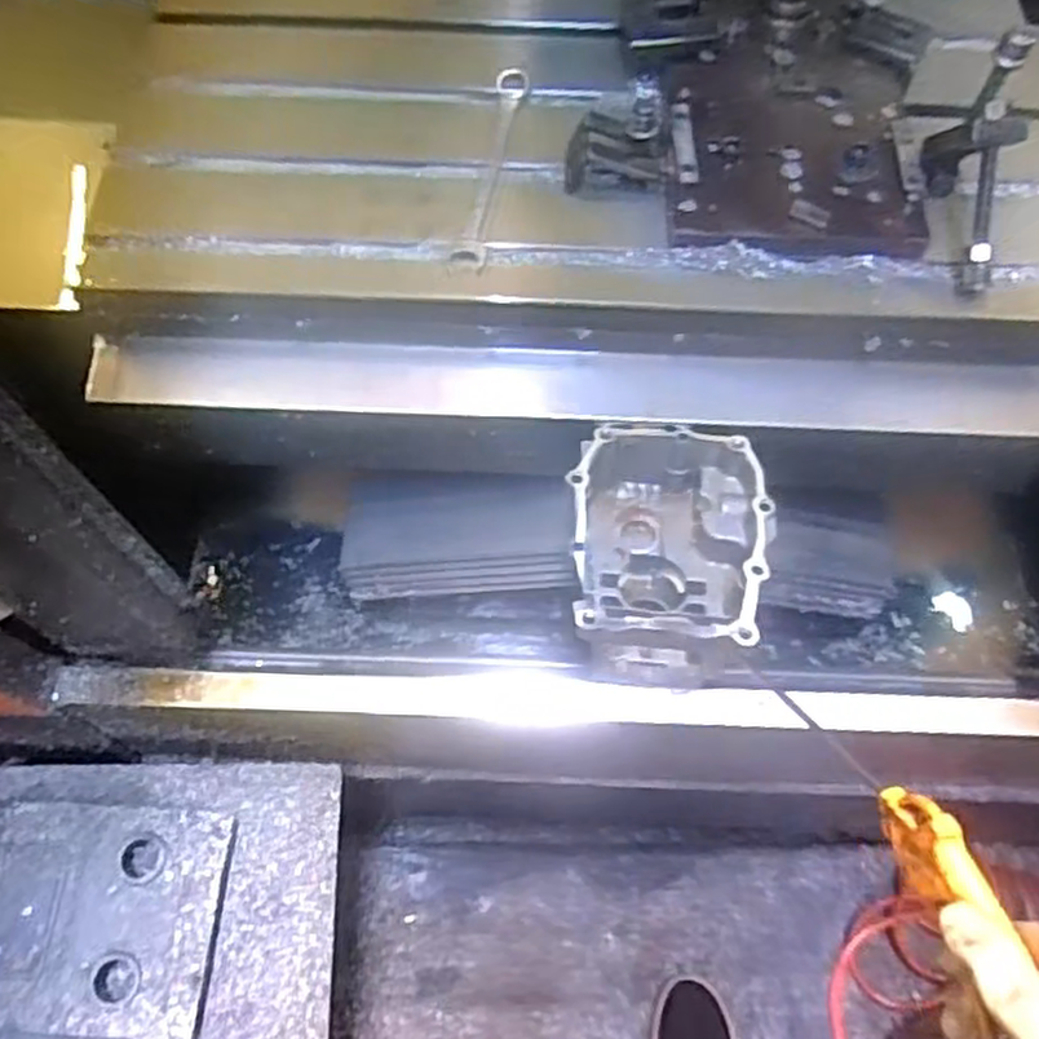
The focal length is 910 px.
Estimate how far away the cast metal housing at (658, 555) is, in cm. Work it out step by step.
Edges: (674, 426), (674, 686)
Real span across the view ≈ 25.4 cm
Span in the image = 686 - 426 = 260 px
Distance = focal length · real span / span in the image = 910 · 25.4 / 260 = 88.9 cm
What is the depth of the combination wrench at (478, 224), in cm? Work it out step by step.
Edges: (520, 67), (465, 267)
Real span across the view ≈ 20.9 cm
Span in the image = √((520 - 465)² + (267 - 67)²) = 207 px
Distance = focal length · real span / span in the image = 910 · 20.9 / 207 = 91.9 cm
